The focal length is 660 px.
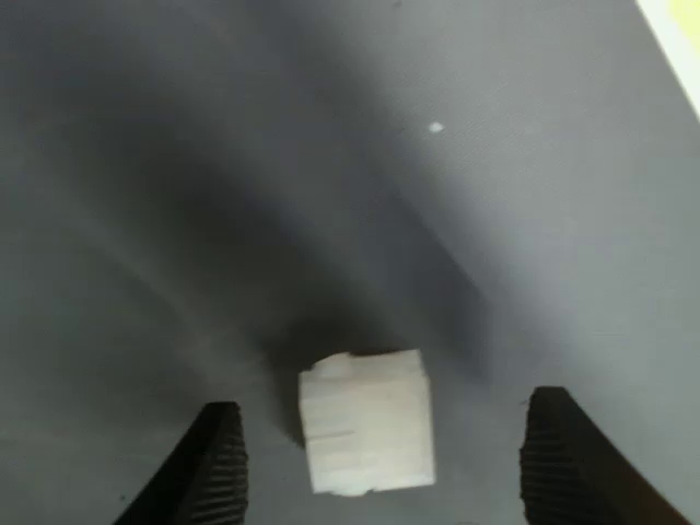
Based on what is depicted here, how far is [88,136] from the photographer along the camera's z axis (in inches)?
4.20

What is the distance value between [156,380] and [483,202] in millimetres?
69

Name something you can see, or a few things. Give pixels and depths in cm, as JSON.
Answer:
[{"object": "white terminal", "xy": [368, 418], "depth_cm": 12.2}]

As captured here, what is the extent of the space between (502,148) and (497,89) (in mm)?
10

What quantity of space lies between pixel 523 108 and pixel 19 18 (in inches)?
3.14

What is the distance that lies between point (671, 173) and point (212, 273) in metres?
0.084

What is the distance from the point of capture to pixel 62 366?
122 millimetres

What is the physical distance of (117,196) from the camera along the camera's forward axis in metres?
0.111

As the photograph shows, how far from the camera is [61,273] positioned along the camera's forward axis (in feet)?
0.377

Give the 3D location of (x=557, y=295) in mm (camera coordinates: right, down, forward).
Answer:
(39, 6, 127)

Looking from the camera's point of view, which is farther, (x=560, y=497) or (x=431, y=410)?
(x=431, y=410)

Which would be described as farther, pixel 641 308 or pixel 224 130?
pixel 641 308

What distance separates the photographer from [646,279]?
0.420ft

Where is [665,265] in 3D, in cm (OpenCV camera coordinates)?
(5.9, 0.0, 12.7)

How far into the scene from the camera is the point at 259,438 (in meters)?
0.133

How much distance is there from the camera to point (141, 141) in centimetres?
10.8

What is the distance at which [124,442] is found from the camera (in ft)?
0.425
